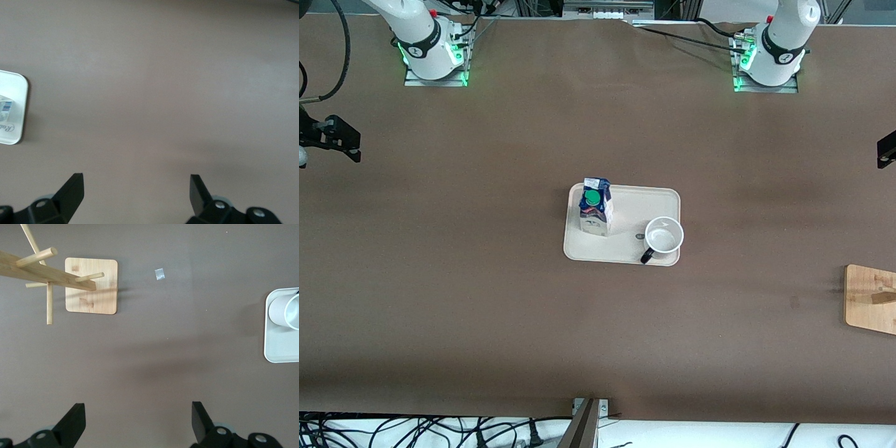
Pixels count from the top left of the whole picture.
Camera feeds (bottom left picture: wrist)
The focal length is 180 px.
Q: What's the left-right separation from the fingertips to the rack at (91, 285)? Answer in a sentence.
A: The arm's lateral step to align the jaws with the rack at (91, 285) is 6 in to the left.
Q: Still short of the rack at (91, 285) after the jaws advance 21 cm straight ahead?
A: Yes.
